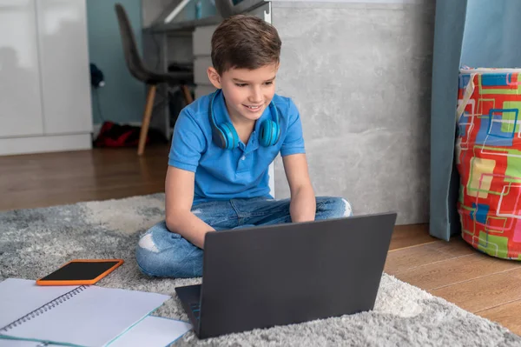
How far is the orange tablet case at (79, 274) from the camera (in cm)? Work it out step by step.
Edge pixels: (36, 284), (123, 260)
Actual span: about 18.4 cm
Span in the image = sqrt((123 - 36)^2 + (284 - 260)^2) = 90 px
Focal length: about 550 px
Depth = focal length * actual span / span in the image = 550 * 18.4 / 90 = 112.4 cm
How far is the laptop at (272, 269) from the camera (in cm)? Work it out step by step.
Edge pixels: (175, 288), (388, 252)
Actual span: about 34.4 cm
Span in the image = sqrt((388 - 175)^2 + (288 - 252)^2) = 216 px
Depth = focal length * actual span / span in the image = 550 * 34.4 / 216 = 87.6 cm
